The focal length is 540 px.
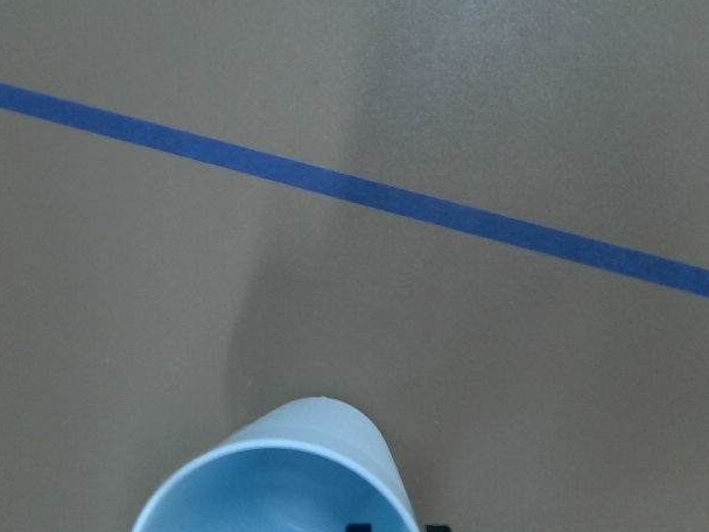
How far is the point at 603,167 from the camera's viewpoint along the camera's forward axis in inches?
7.92

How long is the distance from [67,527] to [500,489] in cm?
17.4

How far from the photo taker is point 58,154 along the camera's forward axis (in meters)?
0.214

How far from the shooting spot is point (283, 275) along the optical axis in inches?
8.24

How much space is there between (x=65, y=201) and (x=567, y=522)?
23.2cm

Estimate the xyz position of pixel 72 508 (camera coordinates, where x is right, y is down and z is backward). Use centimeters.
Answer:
(-11.4, 9.8, -21.7)

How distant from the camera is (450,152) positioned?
0.205 metres

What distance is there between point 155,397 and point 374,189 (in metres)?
0.119

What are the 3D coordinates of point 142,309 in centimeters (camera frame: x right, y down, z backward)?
(-8.4, 1.7, -21.3)

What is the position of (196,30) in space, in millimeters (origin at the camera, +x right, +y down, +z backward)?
(-62, -92, -210)

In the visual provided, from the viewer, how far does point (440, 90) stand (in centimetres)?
20.4

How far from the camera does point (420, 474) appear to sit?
208mm

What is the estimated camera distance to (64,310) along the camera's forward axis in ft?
0.705

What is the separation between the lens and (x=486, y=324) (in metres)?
0.205

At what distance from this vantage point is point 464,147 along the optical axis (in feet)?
0.670

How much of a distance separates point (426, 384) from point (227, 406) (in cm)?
7.8

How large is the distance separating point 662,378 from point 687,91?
10.7cm

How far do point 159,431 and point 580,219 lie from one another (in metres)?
0.183
